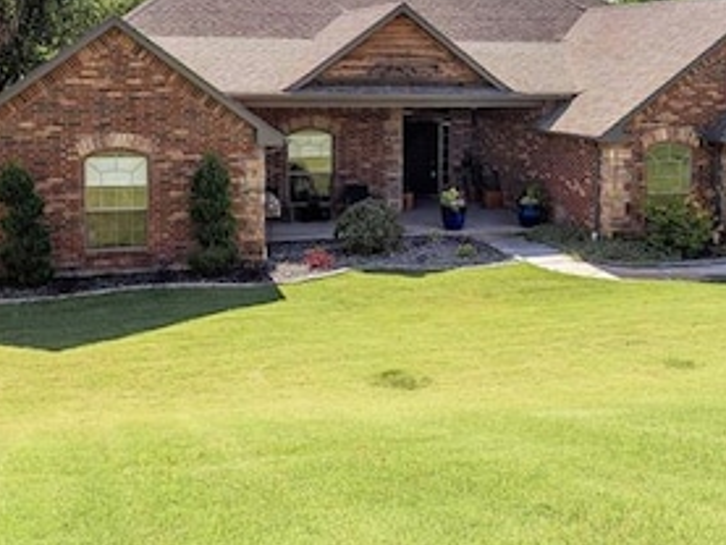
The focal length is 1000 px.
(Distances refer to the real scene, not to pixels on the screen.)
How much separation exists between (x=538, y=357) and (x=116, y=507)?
758 cm

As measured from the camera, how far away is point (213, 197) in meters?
19.5

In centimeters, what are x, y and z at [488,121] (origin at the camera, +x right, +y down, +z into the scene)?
(352, -419, 2743)

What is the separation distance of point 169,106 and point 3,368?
694cm

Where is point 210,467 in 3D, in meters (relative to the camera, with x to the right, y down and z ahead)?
(-1.26, 1.64, 8.73)

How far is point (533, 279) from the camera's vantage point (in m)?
18.8

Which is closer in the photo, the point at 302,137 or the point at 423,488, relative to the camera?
the point at 423,488

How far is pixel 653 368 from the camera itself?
13104mm

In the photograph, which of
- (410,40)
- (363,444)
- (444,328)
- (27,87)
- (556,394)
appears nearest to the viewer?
(363,444)

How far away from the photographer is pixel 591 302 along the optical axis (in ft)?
56.2

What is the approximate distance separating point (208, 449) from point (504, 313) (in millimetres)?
8174

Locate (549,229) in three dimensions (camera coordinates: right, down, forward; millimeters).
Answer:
(4398, -1022, 23184)

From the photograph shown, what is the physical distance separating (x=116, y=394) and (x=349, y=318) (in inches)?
182

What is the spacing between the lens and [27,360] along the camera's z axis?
1459cm

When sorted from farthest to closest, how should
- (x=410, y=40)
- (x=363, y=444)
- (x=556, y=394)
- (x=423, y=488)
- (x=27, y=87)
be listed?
(x=410, y=40) > (x=27, y=87) > (x=556, y=394) > (x=363, y=444) > (x=423, y=488)

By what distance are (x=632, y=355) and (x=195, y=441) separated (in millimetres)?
6753

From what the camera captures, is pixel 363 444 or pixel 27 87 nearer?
pixel 363 444

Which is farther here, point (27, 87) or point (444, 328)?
point (27, 87)

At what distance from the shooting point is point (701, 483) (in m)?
7.48

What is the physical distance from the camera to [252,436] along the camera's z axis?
32.3 feet

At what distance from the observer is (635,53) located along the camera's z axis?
2467 cm

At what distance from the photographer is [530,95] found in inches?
966

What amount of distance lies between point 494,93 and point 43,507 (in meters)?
18.7
